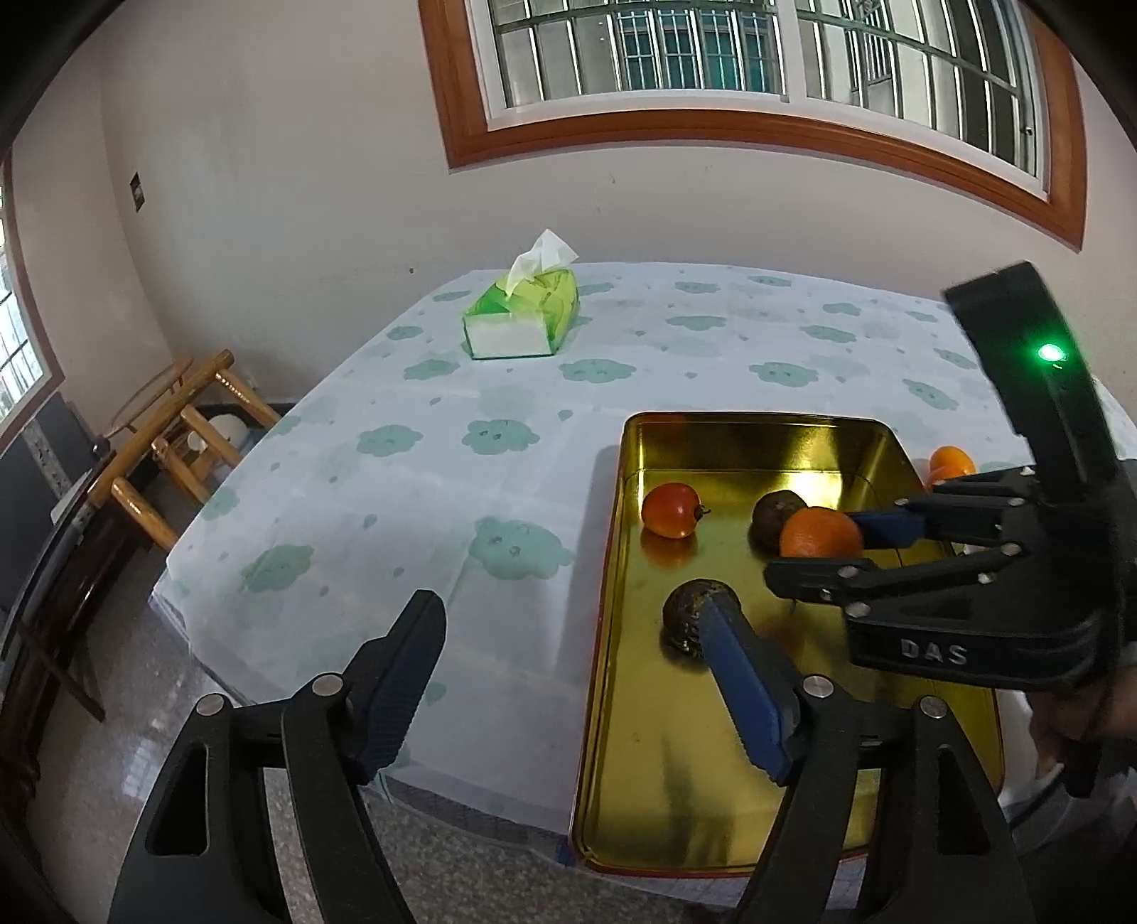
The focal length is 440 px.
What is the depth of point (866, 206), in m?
0.57
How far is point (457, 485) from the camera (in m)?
0.31
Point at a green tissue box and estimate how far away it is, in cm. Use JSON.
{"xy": [526, 322], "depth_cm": 41.1}
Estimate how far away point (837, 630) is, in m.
0.19
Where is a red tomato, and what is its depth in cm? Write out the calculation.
Location: (673, 511)
Edges: (656, 534), (689, 486)
Size in pixels = sqrt((689 - 656)**2 + (534 - 486)**2) = 58 px
Real size ~ 3.2 cm
Distance = focal length * real size / size in pixels = 440 * 3.2 / 58 = 24.3 cm
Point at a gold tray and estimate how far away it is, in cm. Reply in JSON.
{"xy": [673, 797], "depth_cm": 14.5}
